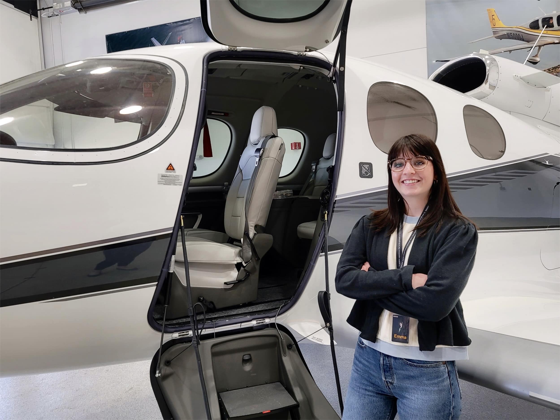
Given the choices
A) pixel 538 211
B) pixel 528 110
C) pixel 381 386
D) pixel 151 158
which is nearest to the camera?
pixel 381 386

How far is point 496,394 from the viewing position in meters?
2.63

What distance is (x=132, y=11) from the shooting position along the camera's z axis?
630 cm

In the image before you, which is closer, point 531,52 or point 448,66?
point 448,66

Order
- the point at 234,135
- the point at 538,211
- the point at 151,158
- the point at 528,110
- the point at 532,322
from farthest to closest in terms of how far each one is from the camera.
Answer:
the point at 234,135 → the point at 528,110 → the point at 538,211 → the point at 532,322 → the point at 151,158

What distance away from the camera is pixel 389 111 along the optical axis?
96.3 inches

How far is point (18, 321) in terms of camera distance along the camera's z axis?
65.1 inches

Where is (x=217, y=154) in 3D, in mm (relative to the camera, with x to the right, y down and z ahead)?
(-765, -679, 4859)

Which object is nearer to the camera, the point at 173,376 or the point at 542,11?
the point at 173,376

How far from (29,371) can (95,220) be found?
76 centimetres

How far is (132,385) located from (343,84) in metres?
2.35

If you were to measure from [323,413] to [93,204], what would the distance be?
55.7 inches

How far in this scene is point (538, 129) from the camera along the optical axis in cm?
301

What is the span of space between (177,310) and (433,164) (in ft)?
5.54

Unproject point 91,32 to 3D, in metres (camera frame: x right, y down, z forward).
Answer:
(-3.06, -2.88, 6.45)

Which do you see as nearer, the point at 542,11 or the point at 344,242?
the point at 344,242

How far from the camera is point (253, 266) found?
2570 mm

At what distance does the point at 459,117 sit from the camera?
2.62 meters

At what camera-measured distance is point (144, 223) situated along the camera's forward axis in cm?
180

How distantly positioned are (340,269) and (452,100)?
188cm

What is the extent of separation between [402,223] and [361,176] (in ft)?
3.27

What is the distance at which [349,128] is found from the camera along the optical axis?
2.30 meters

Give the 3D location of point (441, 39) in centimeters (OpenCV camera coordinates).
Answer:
(217, -230, 535)
